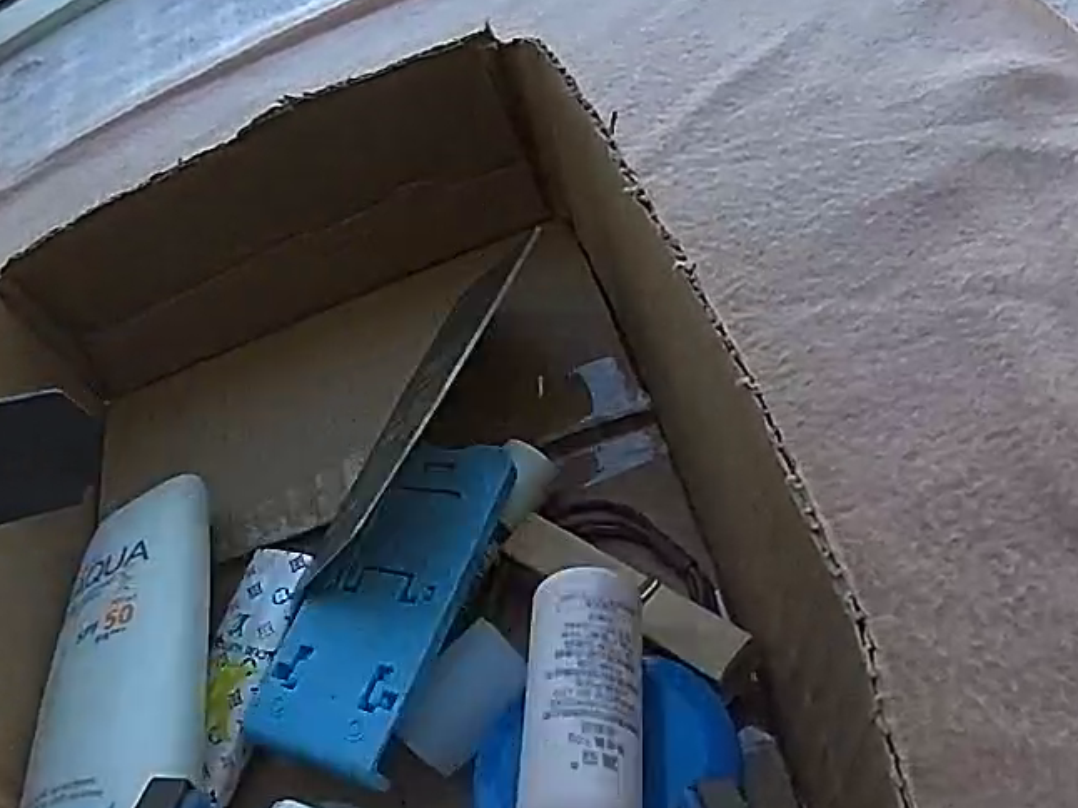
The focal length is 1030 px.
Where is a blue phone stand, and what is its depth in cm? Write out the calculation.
Location: (387, 605)
Edges: (305, 761), (461, 448)
Size in pixels = √((461 − 305)² + (761 − 448)²) = 350 px
Actual size ≈ 7.7 cm
Depth = focal length × actual size / size in pixels = 1030 × 7.7 / 350 = 22.7 cm
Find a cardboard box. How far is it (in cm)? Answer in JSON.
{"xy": [763, 454], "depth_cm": 15.9}
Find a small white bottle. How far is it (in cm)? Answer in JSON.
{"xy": [578, 727], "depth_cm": 17.0}
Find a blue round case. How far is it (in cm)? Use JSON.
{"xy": [681, 740], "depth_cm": 17.6}
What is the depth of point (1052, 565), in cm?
18.7
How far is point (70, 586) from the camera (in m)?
0.259
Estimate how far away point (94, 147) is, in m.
0.425
